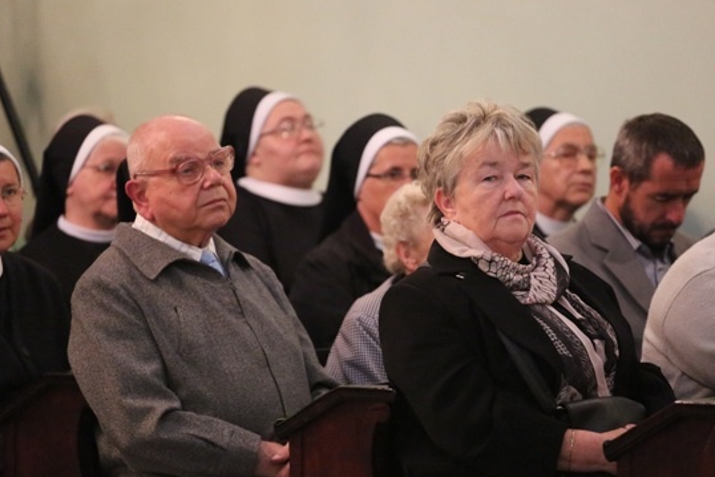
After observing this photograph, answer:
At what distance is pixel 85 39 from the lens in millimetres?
17546

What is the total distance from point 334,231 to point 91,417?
14.0ft

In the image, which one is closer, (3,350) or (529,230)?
(529,230)

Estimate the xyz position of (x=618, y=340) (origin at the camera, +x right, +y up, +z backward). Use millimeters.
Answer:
(698, -274, -7561)

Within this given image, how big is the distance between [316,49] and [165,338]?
309 inches

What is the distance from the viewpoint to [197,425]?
7645 millimetres

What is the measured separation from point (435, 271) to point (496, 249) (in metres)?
0.20

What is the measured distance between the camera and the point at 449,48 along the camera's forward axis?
47.7 ft

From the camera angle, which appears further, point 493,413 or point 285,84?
point 285,84

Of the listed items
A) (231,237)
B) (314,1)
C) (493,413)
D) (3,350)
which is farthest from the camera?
(314,1)

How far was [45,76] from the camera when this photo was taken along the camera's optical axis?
1799 centimetres

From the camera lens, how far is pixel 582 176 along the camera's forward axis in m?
13.0

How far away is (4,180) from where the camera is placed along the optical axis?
9.51 metres

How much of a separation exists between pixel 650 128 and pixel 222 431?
130 inches

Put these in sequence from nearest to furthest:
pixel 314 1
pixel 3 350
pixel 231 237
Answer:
pixel 3 350
pixel 231 237
pixel 314 1

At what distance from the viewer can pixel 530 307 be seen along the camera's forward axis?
24.0 feet

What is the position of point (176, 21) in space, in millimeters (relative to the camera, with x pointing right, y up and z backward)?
(-1067, 1274, -16647)

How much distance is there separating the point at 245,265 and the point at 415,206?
1.20 meters

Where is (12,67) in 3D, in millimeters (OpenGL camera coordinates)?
(-2221, 1104, -18231)

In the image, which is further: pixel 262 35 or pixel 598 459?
pixel 262 35

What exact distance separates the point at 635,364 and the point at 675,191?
2.90 m

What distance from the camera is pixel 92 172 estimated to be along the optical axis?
1249 centimetres

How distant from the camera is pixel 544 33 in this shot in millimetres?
13898
